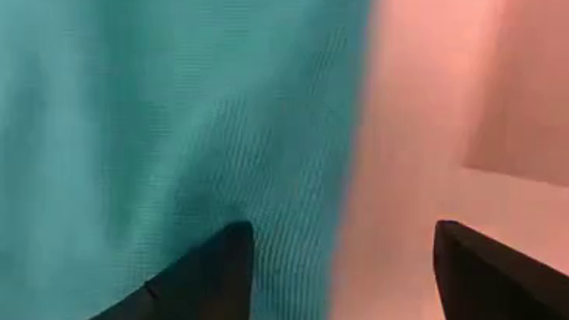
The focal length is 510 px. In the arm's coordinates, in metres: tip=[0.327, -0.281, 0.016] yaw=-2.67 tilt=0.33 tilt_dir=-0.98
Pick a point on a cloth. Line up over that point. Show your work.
Cloth: at (83, 38)
Going straight down, the gripper lands at: (345, 232)
Gap right in the image ≈ -0.061 m
Gap up in the image ≈ 0.048 m
Image right, in the arm's axes = (cos(yaw), sin(yaw)) = (cos(-2.67), sin(-2.67)) = (-0.891, -0.454)
Image up, in the arm's axes = (-sin(yaw), cos(yaw)) = (0.454, -0.891)
Move = gap right × image right + gap up × image up = -0.061 × (-0.891, -0.454) + 0.048 × (0.454, -0.891) = (0.076, -0.015) m
New position = tip + move = (0.327, -0.281) + (0.076, -0.015) = (0.403, -0.296) m
Distance to move = √(0.076² + (-0.015)²) = 0.077 m
Lined up already (within 0.02 m)? 0.077 ≥ 0.02, so no
